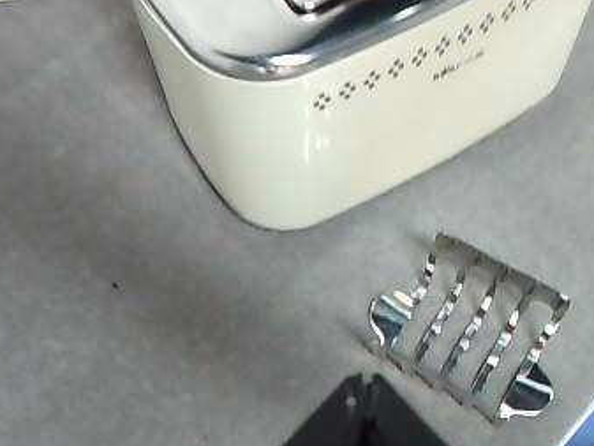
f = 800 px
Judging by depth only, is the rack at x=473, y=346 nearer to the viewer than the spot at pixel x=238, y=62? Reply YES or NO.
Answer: NO.
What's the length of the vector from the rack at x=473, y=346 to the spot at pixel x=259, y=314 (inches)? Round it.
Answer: Around 5 inches.
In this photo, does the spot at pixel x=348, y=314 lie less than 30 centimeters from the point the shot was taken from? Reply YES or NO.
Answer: NO.
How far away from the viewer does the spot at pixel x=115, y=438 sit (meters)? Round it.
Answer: Around 0.45 meters.
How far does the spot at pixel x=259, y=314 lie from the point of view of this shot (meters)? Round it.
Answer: Around 0.48 meters.
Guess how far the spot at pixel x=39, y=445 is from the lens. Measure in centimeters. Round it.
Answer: Around 46 centimeters.
